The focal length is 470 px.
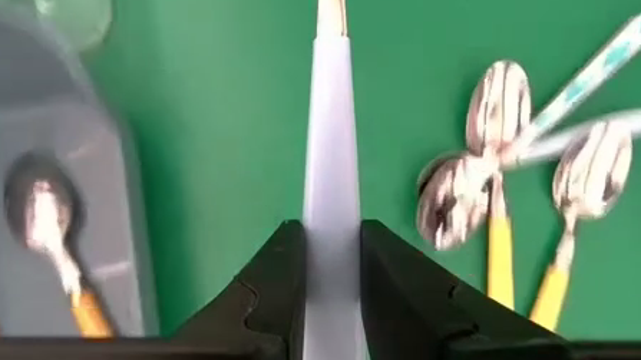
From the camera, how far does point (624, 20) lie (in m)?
0.316

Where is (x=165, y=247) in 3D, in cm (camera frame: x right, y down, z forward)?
(-9.9, 4.3, 29.1)

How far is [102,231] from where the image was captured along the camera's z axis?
28.5 centimetres

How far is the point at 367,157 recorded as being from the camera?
302 mm

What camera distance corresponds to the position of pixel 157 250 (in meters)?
0.291

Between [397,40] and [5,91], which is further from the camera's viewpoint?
[397,40]

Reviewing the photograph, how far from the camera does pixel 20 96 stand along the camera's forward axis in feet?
0.885

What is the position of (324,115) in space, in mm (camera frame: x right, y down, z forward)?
(1, -14, 99)

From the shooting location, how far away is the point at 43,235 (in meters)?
0.275

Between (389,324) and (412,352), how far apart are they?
0.011m

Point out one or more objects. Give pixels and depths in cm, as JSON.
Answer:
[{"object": "light blue spoon", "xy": [330, 152], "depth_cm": 9.8}]

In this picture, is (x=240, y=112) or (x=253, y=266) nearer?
(x=253, y=266)

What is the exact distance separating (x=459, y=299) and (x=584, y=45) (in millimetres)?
307

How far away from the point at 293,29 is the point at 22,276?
23.4 cm

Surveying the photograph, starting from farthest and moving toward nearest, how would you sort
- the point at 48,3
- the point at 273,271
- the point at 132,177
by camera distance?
the point at 48,3 → the point at 132,177 → the point at 273,271

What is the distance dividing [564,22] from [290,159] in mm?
203

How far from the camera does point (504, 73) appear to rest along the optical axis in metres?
0.286

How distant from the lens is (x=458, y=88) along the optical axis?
308mm
